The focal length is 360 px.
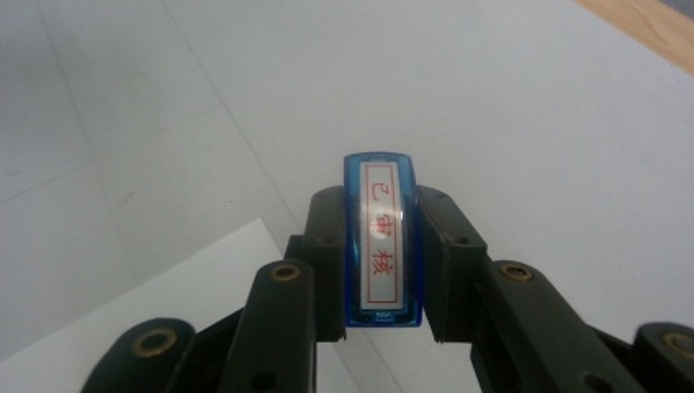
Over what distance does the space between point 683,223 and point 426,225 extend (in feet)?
0.699

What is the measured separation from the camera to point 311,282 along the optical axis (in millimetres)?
69

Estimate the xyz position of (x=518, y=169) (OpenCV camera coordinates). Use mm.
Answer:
(109, -17, 225)

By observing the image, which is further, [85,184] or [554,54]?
[554,54]

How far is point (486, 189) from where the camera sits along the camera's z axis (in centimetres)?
21.9

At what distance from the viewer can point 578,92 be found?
25.6cm

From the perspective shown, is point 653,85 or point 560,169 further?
point 653,85

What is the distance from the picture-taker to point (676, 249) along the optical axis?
199mm

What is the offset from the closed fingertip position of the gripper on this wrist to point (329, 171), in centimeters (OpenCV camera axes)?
(-1.9, -2.2, 11.4)

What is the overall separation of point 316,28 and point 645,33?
0.269 meters

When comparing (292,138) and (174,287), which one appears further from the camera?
(292,138)

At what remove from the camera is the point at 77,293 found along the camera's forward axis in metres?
0.192

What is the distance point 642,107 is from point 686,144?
0.119ft

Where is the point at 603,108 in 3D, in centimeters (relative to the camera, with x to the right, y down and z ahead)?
(18.1, -6.1, 24.8)

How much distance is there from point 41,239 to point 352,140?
196 mm

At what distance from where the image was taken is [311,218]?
88mm

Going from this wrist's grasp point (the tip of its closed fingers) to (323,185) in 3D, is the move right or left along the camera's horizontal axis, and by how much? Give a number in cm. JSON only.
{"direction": "left", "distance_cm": 2.3}

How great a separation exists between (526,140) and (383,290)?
7.62 inches

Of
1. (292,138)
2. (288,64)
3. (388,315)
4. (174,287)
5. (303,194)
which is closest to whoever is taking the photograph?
(388,315)

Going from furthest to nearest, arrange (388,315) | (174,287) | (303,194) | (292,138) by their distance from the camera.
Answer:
(292,138)
(303,194)
(174,287)
(388,315)

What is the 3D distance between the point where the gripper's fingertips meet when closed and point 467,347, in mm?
107

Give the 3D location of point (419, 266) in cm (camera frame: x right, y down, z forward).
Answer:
(1.9, 1.8, 9.0)

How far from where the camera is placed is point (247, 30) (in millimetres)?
291

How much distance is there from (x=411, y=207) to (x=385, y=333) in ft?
0.356

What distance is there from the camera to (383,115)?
24.7cm

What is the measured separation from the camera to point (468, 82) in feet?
0.857

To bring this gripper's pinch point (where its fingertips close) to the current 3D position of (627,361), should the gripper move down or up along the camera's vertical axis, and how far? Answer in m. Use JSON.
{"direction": "down", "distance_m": 0.021}
